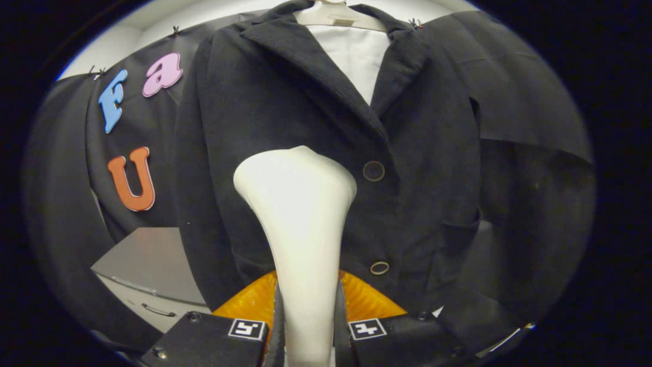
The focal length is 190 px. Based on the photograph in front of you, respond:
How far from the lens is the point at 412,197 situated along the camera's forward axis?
19.8 cm

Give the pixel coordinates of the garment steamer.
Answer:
[299,239]

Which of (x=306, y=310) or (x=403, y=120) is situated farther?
(x=403, y=120)

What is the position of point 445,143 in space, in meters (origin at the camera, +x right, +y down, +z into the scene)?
(0.144, -0.057, 0.195)

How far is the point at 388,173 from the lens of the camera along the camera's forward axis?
0.17 metres

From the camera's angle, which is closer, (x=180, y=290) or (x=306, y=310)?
(x=306, y=310)

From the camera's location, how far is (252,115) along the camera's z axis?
15.9cm

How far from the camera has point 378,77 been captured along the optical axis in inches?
7.15

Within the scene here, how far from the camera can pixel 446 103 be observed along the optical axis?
19.2 cm

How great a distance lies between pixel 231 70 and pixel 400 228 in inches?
10.50

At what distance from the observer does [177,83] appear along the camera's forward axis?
44.9 centimetres

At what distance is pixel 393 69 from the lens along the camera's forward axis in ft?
0.57

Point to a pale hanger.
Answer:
(337,10)

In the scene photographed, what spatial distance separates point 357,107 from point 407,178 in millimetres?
104

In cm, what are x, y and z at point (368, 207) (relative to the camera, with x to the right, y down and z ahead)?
(4.1, 2.6, 18.3)

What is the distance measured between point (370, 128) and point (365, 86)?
86 mm

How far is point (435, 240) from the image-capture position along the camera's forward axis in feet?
0.68

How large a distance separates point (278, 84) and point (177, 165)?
0.14 m

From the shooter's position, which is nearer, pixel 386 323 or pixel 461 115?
pixel 386 323
